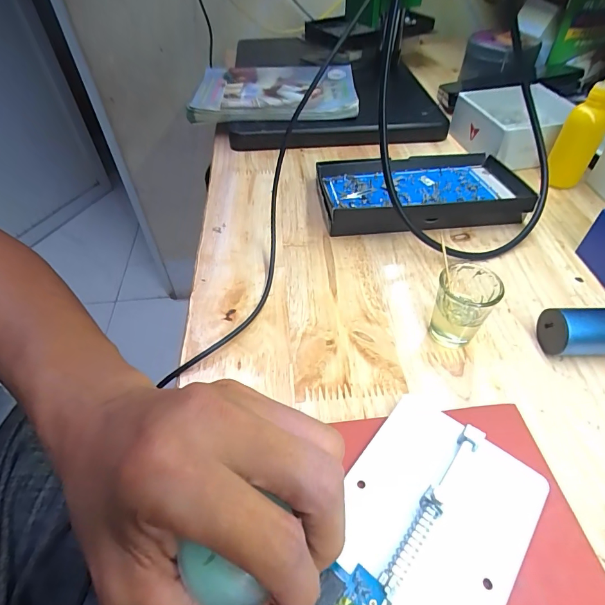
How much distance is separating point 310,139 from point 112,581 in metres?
0.42

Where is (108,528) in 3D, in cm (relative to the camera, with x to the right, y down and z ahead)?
(-6.4, 7.5, 12.8)

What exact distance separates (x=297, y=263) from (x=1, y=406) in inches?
13.25

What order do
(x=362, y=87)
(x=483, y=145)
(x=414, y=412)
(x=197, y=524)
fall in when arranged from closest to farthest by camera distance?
(x=197, y=524)
(x=414, y=412)
(x=483, y=145)
(x=362, y=87)

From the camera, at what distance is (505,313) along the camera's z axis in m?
0.28

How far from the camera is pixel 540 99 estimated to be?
0.41m

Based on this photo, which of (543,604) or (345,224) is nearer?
(543,604)

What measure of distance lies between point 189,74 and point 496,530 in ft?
2.79

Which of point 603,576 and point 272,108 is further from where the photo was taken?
point 272,108

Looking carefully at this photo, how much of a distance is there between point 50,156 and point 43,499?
149.7 cm

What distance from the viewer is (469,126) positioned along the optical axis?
40.8 cm

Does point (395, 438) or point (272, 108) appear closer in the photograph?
point (395, 438)

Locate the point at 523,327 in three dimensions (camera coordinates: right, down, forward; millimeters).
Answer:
(153, 17, 269)

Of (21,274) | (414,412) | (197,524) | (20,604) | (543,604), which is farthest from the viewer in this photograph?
(20,604)

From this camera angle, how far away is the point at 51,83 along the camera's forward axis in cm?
129.6

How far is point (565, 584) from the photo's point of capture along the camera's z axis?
0.17 meters

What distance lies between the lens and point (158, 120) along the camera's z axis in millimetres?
832

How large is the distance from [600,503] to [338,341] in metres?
0.16

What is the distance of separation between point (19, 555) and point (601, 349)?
44.5 centimetres

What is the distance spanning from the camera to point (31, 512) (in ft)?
1.01

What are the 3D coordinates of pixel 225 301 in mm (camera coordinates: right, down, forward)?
(-58, -1, 290)

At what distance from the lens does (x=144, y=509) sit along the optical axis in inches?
4.47

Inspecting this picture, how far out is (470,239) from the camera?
0.33m
